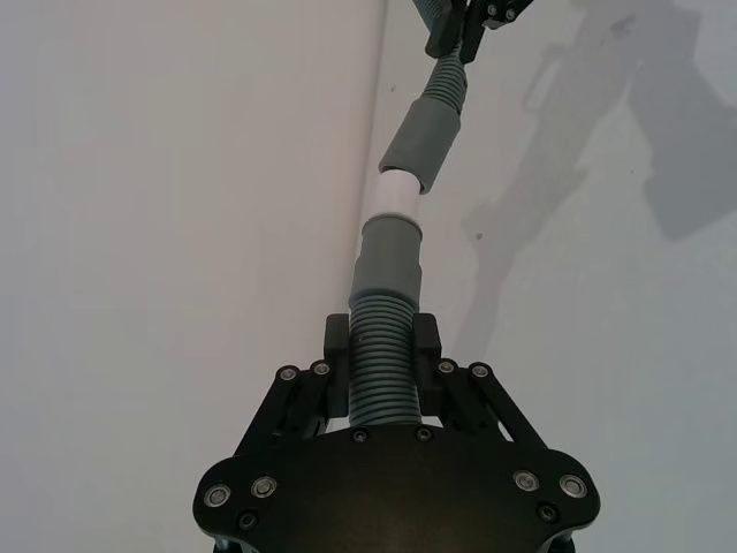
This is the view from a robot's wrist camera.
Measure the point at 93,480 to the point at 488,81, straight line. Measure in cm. 46.7 centimeters
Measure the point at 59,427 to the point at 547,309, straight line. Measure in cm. 34.8 centimeters
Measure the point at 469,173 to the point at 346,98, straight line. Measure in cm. 29.0 centimeters
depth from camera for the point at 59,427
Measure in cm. 32.2 centimeters
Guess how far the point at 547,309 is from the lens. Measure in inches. 11.2 inches
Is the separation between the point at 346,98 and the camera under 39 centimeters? no
